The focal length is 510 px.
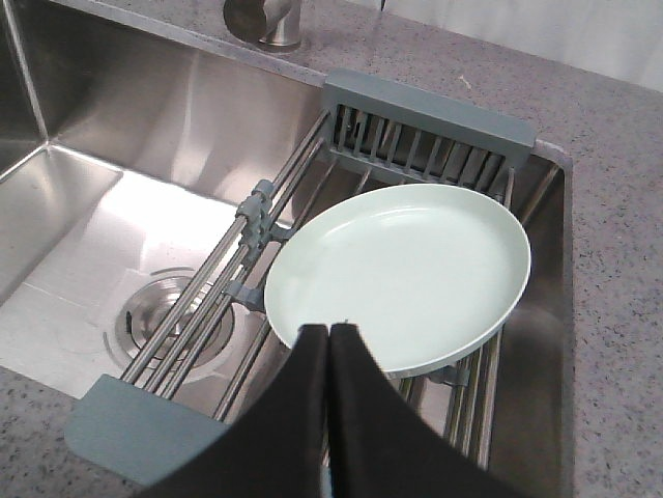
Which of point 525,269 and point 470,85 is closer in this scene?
point 525,269

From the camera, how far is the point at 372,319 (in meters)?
0.351

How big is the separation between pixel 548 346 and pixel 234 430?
28.5cm

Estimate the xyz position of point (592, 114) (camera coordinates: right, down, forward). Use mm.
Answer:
(249, -114, 506)

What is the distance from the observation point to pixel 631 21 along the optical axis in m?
0.538

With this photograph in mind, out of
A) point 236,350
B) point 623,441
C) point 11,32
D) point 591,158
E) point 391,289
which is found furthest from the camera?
point 11,32

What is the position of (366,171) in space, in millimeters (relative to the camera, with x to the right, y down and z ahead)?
(30, -58, 500)

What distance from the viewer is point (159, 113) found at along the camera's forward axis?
56.7 cm

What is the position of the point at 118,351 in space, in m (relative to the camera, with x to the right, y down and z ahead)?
(-0.198, 0.109, 0.471)

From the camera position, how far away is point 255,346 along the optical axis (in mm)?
354

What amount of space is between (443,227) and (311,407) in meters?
0.334

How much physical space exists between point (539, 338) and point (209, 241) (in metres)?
0.370

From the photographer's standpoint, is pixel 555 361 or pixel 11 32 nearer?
pixel 555 361

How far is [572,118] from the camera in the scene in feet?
1.627

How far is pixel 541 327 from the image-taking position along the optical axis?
0.333 meters

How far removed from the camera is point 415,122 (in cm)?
46.7

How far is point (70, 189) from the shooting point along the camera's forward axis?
60.0 centimetres

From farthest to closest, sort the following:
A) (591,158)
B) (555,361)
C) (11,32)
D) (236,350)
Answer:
(11,32)
(236,350)
(591,158)
(555,361)

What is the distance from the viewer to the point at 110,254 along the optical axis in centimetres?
54.7

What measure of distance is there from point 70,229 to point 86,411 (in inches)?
14.95

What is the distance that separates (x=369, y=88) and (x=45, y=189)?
393 mm

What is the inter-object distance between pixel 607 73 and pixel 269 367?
0.483 metres

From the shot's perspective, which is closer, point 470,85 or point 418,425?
point 418,425
